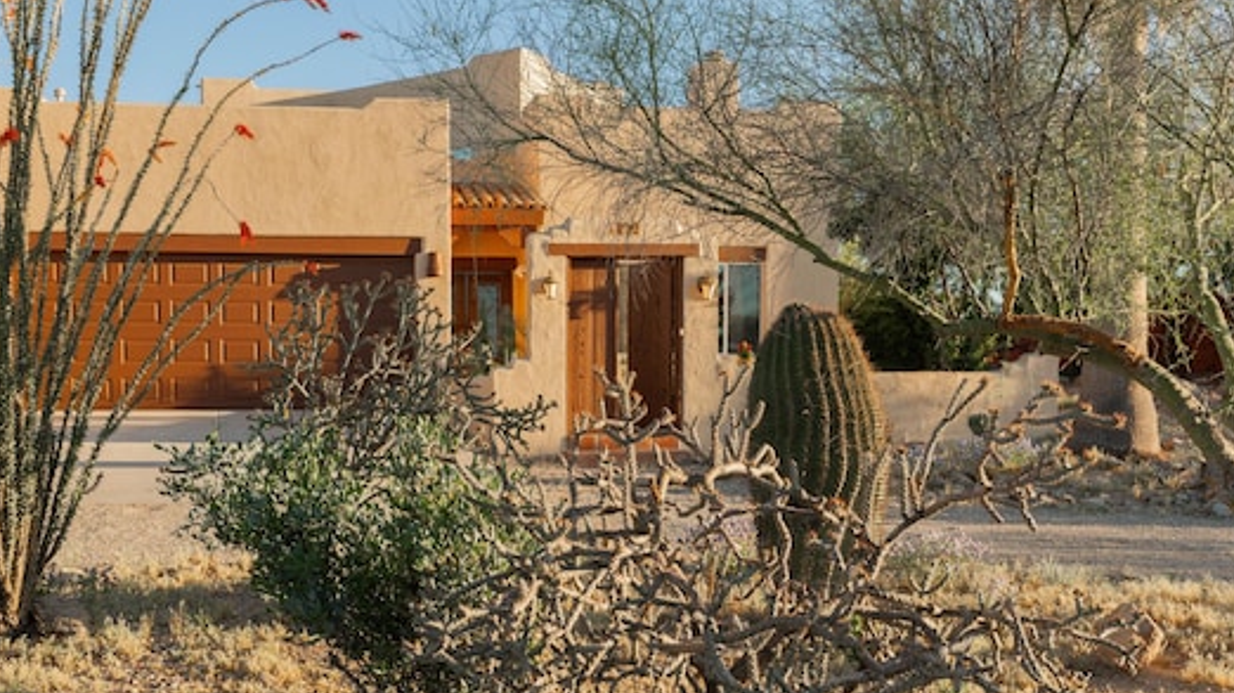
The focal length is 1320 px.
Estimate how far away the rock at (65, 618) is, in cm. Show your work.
Endpoints: (36, 617), (88, 617)
Actual span ≈ 25.0 cm
Span in the image = 88 - 36 = 52 px
Distance from the camera = focal length · actual span / span in the image = 1320 · 25.0 / 52 = 634.6 cm
